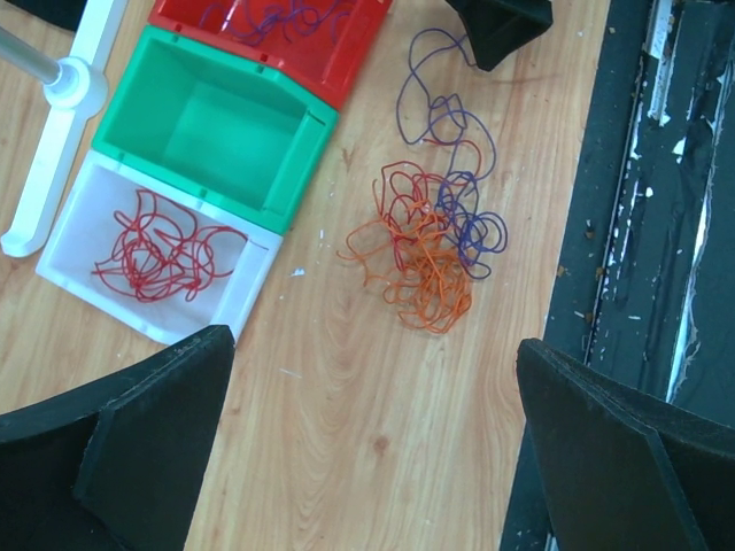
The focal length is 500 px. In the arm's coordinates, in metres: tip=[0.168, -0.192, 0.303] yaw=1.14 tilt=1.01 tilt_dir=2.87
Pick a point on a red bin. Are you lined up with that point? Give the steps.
Red bin: at (310, 37)
Where the gripper would land if lowered straight down: (455, 342)
Error right in the image ≈ -0.139 m
Error up in the image ≈ 0.291 m
Image right, in the arm's axes = (cos(yaw), sin(yaw)) = (cos(1.14), sin(1.14)) = (0.418, 0.909)
Image up, in the arm's axes = (-sin(yaw), cos(yaw)) = (-0.909, 0.418)
Move = error right × image right + error up × image up = -0.139 × (0.418, 0.909) + 0.291 × (-0.909, 0.418) = (-0.323, -0.005) m
New position = tip + move = (0.168, -0.192) + (-0.323, -0.005) = (-0.155, -0.197) m
Distance to move = √((-0.323)² + (-0.005)²) = 0.323 m
Lined up (within 0.02 m)? 0.323 ≥ 0.02, so no
